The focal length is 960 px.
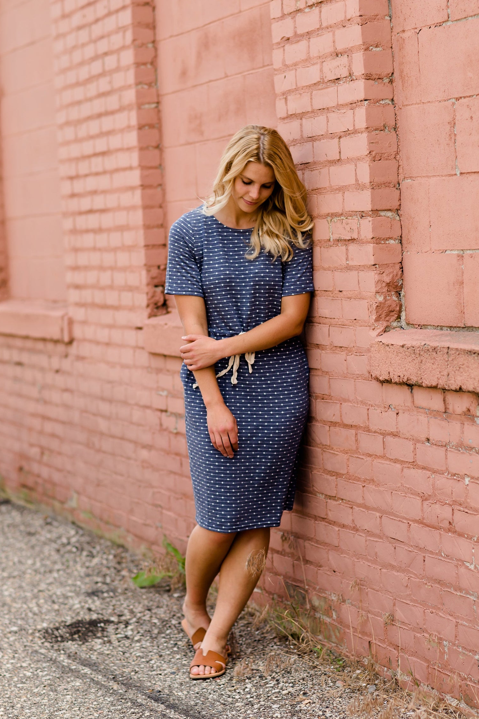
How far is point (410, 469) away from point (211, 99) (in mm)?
2121

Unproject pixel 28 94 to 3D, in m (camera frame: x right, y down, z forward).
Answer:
(-1.41, -1.77, 6.36)

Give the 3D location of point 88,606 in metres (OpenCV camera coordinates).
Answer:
(-0.71, 1.17, 4.57)

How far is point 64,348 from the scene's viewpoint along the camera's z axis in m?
5.90

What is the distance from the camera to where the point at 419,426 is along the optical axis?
3.22 m

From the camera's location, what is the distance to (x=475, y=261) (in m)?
3.07

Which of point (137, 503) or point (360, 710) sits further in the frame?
point (137, 503)

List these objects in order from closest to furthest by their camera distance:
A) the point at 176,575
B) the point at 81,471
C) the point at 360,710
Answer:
the point at 360,710 < the point at 176,575 < the point at 81,471

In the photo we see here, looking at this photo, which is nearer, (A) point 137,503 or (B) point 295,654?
(B) point 295,654

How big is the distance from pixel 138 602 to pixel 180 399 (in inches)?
38.6

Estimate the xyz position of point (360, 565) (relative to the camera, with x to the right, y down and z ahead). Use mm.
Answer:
(446, 758, 3563)

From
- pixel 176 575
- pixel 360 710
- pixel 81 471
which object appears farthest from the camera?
pixel 81 471

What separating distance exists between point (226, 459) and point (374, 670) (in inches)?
36.5

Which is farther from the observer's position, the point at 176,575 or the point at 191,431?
the point at 176,575

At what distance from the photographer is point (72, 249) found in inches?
224

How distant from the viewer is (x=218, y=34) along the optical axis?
14.3 ft

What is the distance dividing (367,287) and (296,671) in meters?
1.46

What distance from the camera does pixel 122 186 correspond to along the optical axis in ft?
16.7

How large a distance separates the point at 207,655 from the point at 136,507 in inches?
65.6

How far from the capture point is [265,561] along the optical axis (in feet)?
12.5

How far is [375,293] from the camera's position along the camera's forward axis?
3.35 m

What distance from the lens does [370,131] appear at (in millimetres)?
3304

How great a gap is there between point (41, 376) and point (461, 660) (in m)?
3.80
